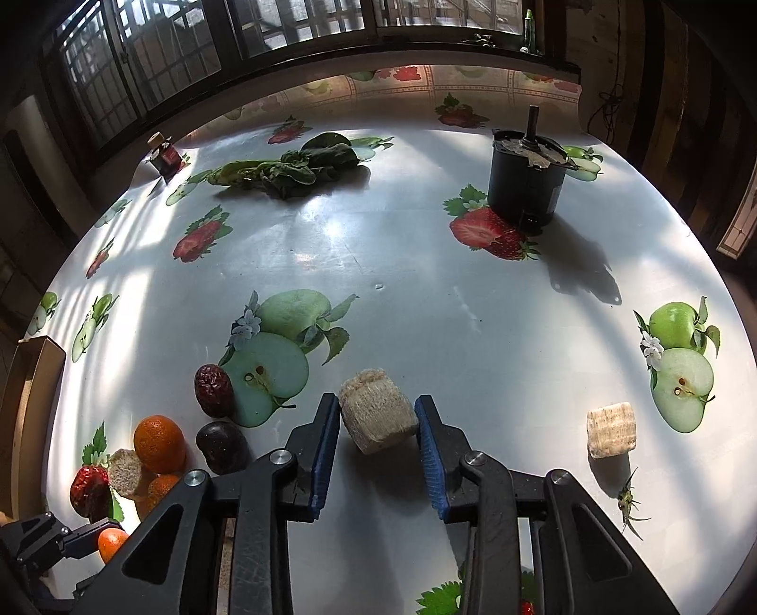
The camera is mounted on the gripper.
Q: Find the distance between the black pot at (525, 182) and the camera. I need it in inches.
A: approx. 6.3 inches
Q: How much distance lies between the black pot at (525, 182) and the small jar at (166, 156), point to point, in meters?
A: approx. 0.615 meters
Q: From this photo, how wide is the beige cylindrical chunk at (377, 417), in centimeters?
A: approx. 2.6 centimeters
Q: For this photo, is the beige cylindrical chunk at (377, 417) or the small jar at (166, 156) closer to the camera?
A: the beige cylindrical chunk
